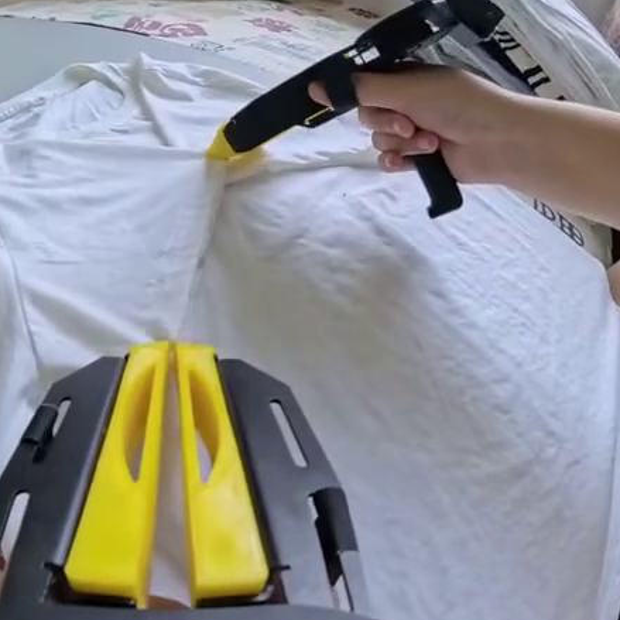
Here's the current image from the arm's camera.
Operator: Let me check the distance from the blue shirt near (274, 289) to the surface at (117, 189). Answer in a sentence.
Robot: I can't spot any blue shirt.
